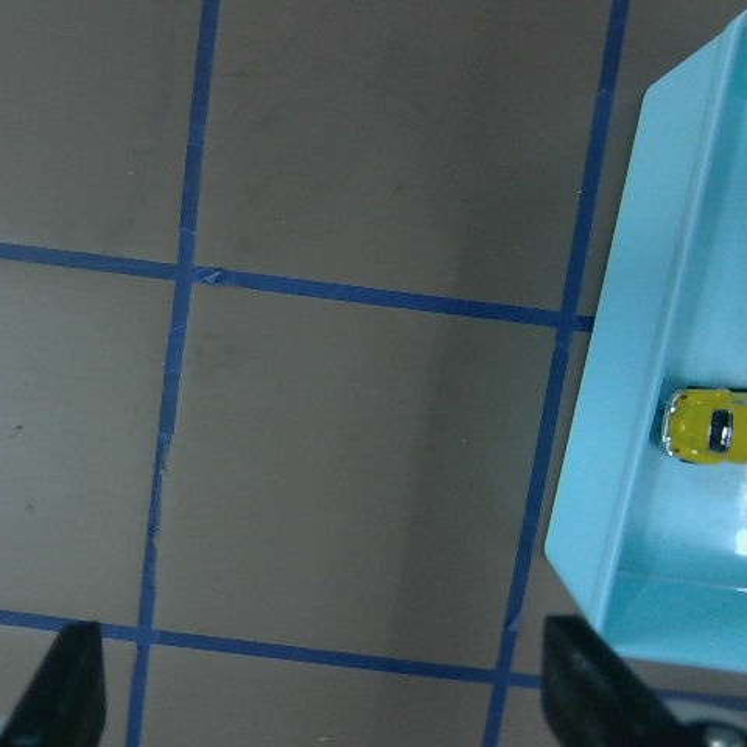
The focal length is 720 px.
how far to strafe and how far to raise or lower to aim at the car
Roughly is fine. -> right: 25 centimeters and up: 0 centimeters
how far do the fingers have to go forward to get to the car
Roughly is fine. -> approximately 26 centimeters
